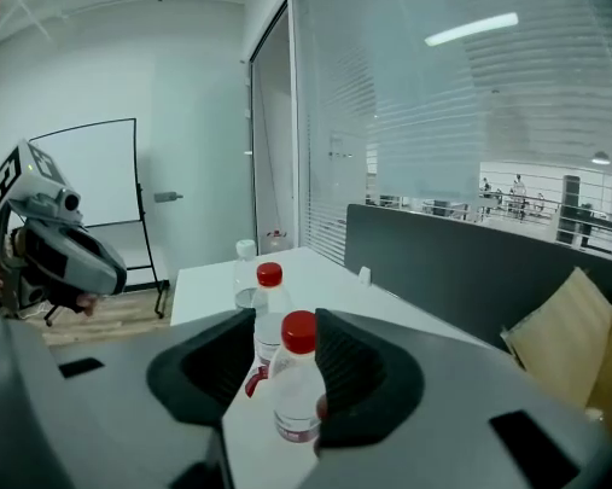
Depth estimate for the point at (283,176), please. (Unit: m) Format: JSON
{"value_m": 2.046}
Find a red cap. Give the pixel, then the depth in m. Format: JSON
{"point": [299, 332], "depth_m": 0.129}
